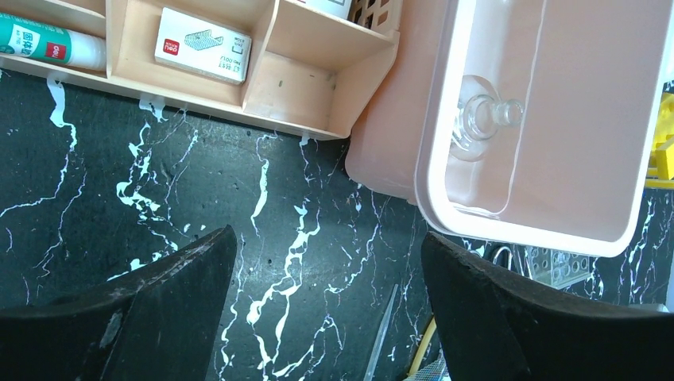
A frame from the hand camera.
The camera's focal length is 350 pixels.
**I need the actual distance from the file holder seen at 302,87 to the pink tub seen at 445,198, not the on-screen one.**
16.7 cm

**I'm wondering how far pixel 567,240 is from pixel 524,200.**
11.6 cm

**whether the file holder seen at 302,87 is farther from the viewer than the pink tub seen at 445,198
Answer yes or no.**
yes

